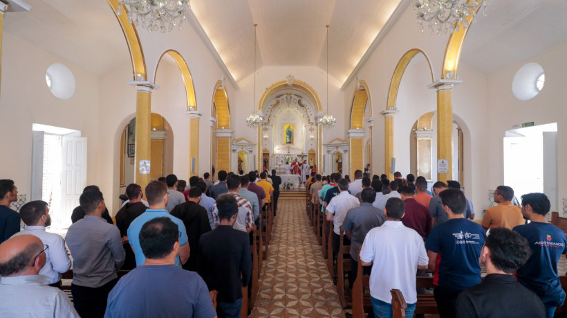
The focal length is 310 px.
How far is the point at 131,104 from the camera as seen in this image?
1043 centimetres

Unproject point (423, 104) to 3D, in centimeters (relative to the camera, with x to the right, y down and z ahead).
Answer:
(518, -200, 1154)

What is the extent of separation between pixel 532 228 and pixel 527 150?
8.37 metres

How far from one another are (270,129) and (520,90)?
49.0 ft

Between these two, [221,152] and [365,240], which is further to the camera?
[221,152]

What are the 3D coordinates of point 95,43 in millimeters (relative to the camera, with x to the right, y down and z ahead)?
(-5258, -3222, 8695)

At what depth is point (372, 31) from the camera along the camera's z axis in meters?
11.4

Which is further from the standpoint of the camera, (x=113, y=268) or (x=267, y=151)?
(x=267, y=151)

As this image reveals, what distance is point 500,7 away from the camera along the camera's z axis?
7.09 metres

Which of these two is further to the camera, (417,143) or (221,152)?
(221,152)

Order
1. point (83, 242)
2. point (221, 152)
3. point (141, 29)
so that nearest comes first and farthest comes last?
point (83, 242) < point (141, 29) < point (221, 152)

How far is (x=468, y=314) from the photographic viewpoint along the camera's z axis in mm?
1595

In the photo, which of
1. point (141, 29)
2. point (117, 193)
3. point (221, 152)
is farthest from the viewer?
point (221, 152)

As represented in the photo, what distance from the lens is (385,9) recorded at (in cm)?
970

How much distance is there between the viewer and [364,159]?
18.0 m

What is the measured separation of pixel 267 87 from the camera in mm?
18531

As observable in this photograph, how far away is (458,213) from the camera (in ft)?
8.63

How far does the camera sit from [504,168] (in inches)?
367

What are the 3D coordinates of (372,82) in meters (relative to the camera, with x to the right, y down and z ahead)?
(3.54, -3.03, 12.42)

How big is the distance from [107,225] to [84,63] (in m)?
8.65

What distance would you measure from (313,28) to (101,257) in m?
13.2

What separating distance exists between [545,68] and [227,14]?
952cm

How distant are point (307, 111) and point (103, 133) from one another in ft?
45.2
